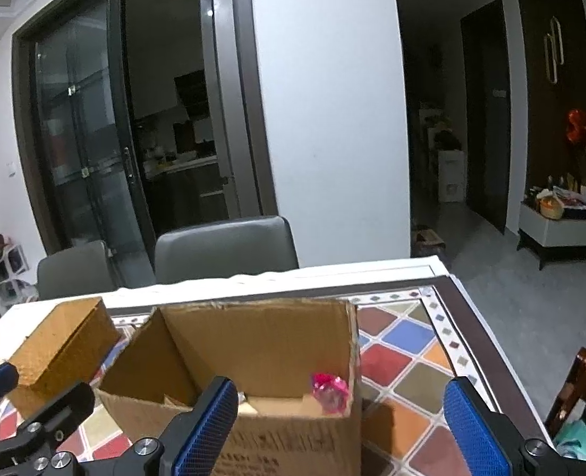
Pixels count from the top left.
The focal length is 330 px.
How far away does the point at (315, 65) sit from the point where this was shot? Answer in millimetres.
1228

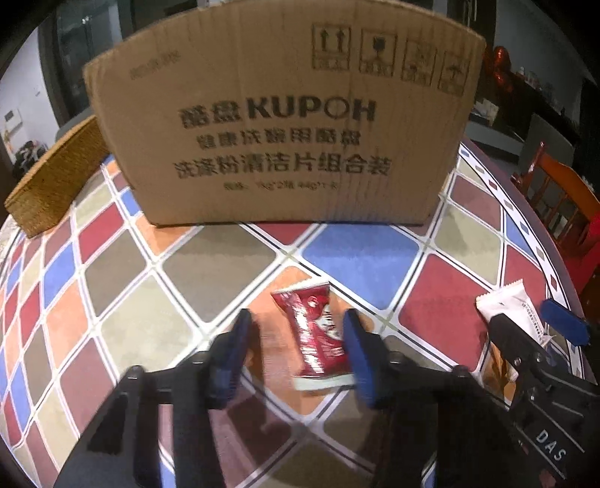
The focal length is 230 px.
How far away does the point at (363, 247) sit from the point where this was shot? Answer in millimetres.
158

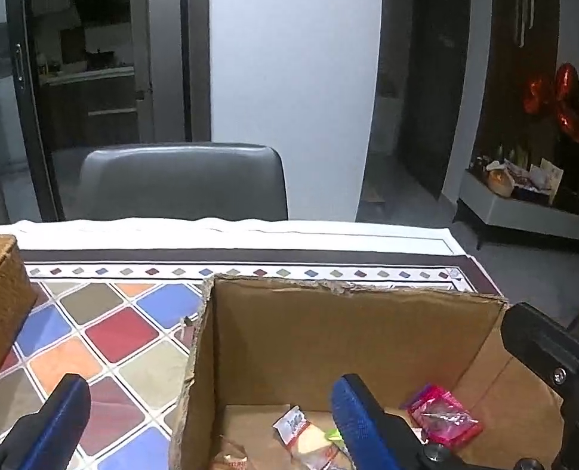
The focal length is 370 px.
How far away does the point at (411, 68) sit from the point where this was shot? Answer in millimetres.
3084

